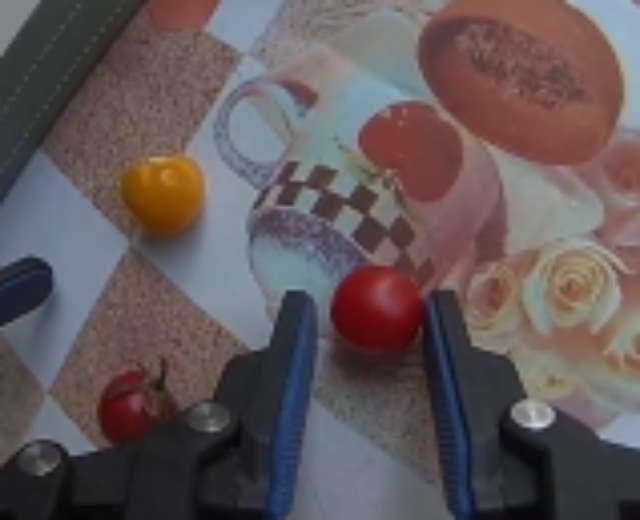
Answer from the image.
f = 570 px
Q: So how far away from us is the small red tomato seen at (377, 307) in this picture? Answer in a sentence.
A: Along the camera's viewing axis, the small red tomato seen at (377, 307) is 117 mm out.
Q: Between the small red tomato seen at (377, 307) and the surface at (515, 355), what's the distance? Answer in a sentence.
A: From the small red tomato seen at (377, 307) to the surface at (515, 355) it is 35 mm.
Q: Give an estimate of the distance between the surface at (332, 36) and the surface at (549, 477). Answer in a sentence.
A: The surface at (332, 36) and the surface at (549, 477) are 118 mm apart.
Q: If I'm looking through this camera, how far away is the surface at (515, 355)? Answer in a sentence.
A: Looking through the camera, the surface at (515, 355) is about 124 mm away.
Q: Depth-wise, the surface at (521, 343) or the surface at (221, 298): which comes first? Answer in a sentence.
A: For the surface at (521, 343) versus the surface at (221, 298), closer to the camera is the surface at (521, 343).
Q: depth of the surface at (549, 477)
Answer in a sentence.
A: The surface at (549, 477) sits 68 mm from the camera.
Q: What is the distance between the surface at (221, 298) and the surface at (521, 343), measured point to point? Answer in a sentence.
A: The Euclidean distance from the surface at (221, 298) to the surface at (521, 343) measures 77 mm.
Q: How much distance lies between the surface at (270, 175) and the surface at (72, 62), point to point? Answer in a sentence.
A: Measured in 3D, the distance from the surface at (270, 175) to the surface at (72, 62) is 77 mm.
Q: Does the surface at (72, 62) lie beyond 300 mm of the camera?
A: No.
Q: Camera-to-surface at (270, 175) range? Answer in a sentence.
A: The range from the camera to the surface at (270, 175) is 146 mm.
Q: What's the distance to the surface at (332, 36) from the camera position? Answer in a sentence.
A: From the viewpoint of this photo, the surface at (332, 36) is 141 mm away.
